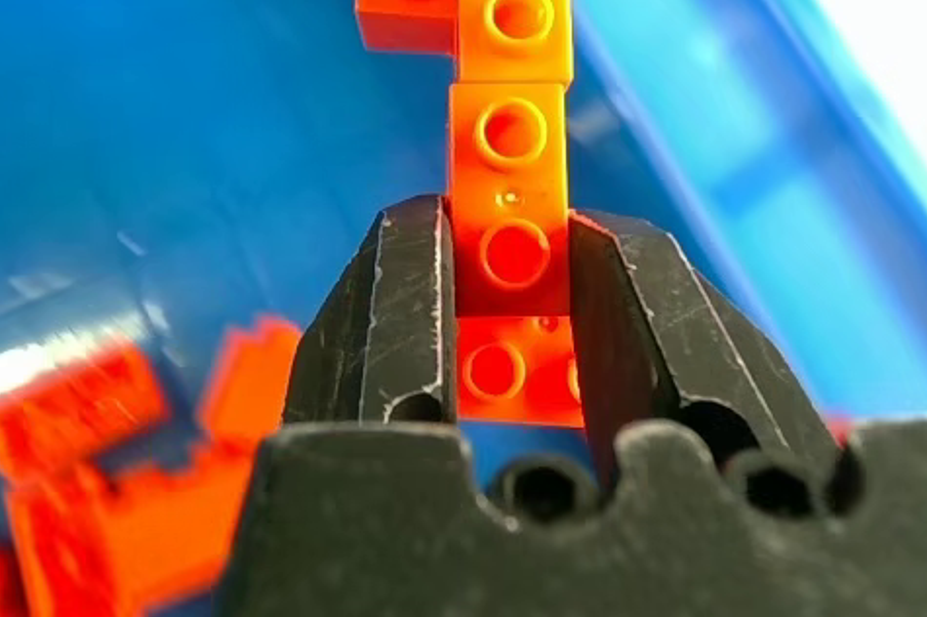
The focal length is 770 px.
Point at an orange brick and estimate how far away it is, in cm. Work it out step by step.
Position in the image: (506, 127)
Endpoints: (506, 85), (510, 314)
Size in pixels = √((510 − 506)² + (314 − 85)²) = 229 px
Real size ≈ 3.2 cm
Distance = focal length × real size / size in pixels = 770 × 3.2 / 229 = 10.8 cm
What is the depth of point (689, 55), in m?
0.196
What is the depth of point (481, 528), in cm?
5.0
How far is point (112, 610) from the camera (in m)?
0.138
